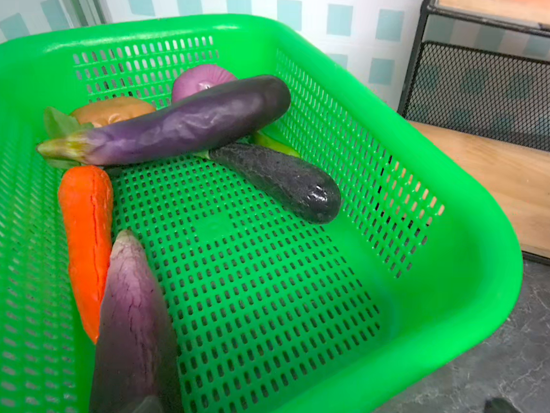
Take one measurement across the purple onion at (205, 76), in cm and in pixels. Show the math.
Real size ≈ 5.4 cm
Edges: (172, 89), (225, 69)
Apparent size = √((225 − 172)² + (89 − 69)²) = 57 px
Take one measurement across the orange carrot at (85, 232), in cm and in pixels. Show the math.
Real size ≈ 12.5 cm
Edges: (85, 166), (85, 331)
Apparent size = 331 − 166 = 165 px
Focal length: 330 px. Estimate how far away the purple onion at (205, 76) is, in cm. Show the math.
Depth = focal length × real size ÷ apparent size = 330 × 5.4 ÷ 57 = 31.3 cm
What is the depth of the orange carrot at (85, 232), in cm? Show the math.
Depth = focal length × real size ÷ apparent size = 330 × 12.5 ÷ 165 = 25.0 cm
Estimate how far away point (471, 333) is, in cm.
12.9
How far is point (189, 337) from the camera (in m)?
0.217
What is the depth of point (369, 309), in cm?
23.9
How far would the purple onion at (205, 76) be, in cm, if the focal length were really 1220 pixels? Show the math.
Depth = focal length × real size ÷ apparent size = 1220 × 5.4 ÷ 57 = 115.6 cm
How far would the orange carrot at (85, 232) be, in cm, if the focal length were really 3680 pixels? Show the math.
Depth = focal length × real size ÷ apparent size = 3680 × 12.5 ÷ 165 = 278.8 cm
